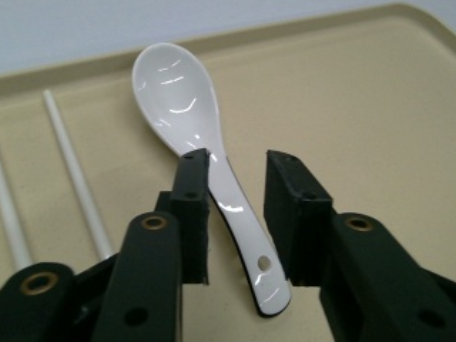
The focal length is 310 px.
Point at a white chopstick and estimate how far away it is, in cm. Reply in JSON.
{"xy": [83, 194], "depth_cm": 13.2}
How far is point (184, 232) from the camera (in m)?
0.077
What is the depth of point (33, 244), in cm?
11.9
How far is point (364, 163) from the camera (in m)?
0.182
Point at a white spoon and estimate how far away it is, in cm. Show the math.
Position in the image: (174, 90)
Edges: (151, 45), (283, 309)
Size in pixels = √((283 − 151)² + (309 − 45)²) = 295 px
True size ≈ 13.8 cm
Distance = focal length × true size / size in pixels = 310 × 13.8 / 295 = 14.5 cm
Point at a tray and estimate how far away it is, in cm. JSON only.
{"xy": [356, 90], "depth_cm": 21.4}
